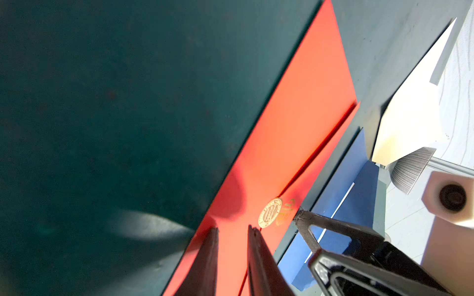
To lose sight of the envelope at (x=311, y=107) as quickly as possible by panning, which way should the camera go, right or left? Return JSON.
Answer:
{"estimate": "left"}
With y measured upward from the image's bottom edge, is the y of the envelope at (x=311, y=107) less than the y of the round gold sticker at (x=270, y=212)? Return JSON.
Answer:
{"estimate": "no"}
